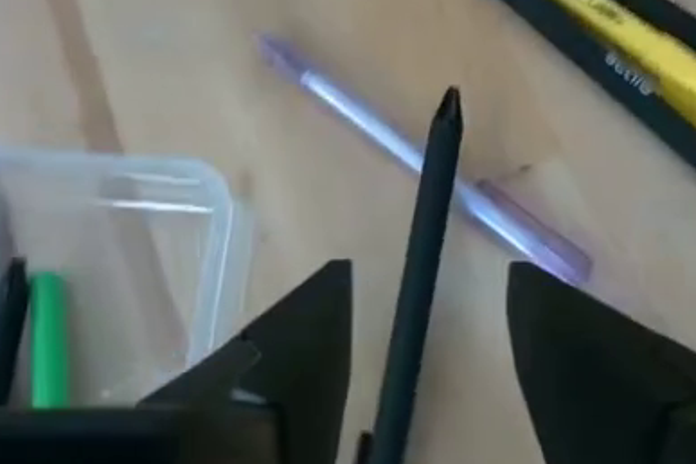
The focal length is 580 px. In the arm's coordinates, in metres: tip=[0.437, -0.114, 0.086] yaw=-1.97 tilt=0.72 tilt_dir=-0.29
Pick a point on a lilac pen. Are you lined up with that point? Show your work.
Lilac pen: pixel (369, 123)
Where the gripper would land, going straight down: (433, 328)
Offset right in the image ≈ -0.019 m
Offset up in the image ≈ 0.069 m
Image right, in the arm's axes = (cos(yaw), sin(yaw)) = (cos(-1.97), sin(-1.97)) = (-0.389, -0.921)
Image up, in the arm's axes = (-sin(yaw), cos(yaw)) = (0.921, -0.389)
Move = offset right × image right + offset up × image up = -0.019 × (-0.389, -0.921) + 0.069 × (0.921, -0.389) = (0.071, -0.009) m
Goal = tip + move = (0.437, -0.114) + (0.071, -0.009) = (0.508, -0.123) m
Length of the move = √(0.071² + (-0.009)²) = 0.072 m
Lined up (within 0.02 m)? 0.072 ≥ 0.02, so no
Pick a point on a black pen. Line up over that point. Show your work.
Black pen: pixel (416, 286)
Where the gripper would land, going straight down: (433, 328)
Offset right in the image ≈ -0.005 m
Offset up in the image ≈ 0.011 m
Image right, in the arm's axes = (cos(yaw), sin(yaw)) = (cos(-1.97), sin(-1.97)) = (-0.389, -0.921)
Image up, in the arm's axes = (-sin(yaw), cos(yaw)) = (0.921, -0.389)
Move = offset right × image right + offset up × image up = -0.005 × (-0.389, -0.921) + 0.011 × (0.921, -0.389) = (0.012, 0.000) m
Goal = tip + move = (0.437, -0.114) + (0.012, 0.000) = (0.449, -0.114) m
Length of the move = √(0.012² + 0.000²) = 0.012 m
Already lined up (within 0.02 m)? 0.012 < 0.02, so yes
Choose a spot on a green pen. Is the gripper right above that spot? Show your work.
Green pen: pixel (49, 339)
Where the gripper would land, going straight down: (433, 328)
Offset right in the image ≈ -0.117 m
Offset up in the image ≈ -0.003 m
Image right, in the arm's axes = (cos(yaw), sin(yaw)) = (cos(-1.97), sin(-1.97)) = (-0.389, -0.921)
Image up, in the arm's axes = (-sin(yaw), cos(yaw)) = (0.921, -0.389)
Move = offset right × image right + offset up × image up = -0.117 × (-0.389, -0.921) + (-0.003) × (0.921, -0.389) = (0.043, 0.109) m
Goal = tip + move = (0.437, -0.114) + (0.043, 0.109) = (0.480, -0.005) m
Length of the move = √(0.043² + 0.109²) = 0.117 m
Lined up (within 0.02 m)? 0.117 ≥ 0.02, so no
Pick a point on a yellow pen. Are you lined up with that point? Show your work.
Yellow pen: pixel (642, 44)
Where the gripper would land, going straight down: (433, 328)
Offset right in the image ≈ 0.069 m
Offset up in the image ≈ 0.087 m
Image right, in the arm's axes = (cos(yaw), sin(yaw)) = (cos(-1.97), sin(-1.97)) = (-0.389, -0.921)
Image up, in the arm's axes = (-sin(yaw), cos(yaw)) = (0.921, -0.389)
Move = offset right × image right + offset up × image up = 0.069 × (-0.389, -0.921) + 0.087 × (0.921, -0.389) = (0.053, -0.097) m
Goal = tip + move = (0.437, -0.114) + (0.053, -0.097) = (0.490, -0.211) m
Length of the move = √(0.053² + (-0.097)²) = 0.111 m
Lined up (within 0.02 m)? 0.111 ≥ 0.02, so no
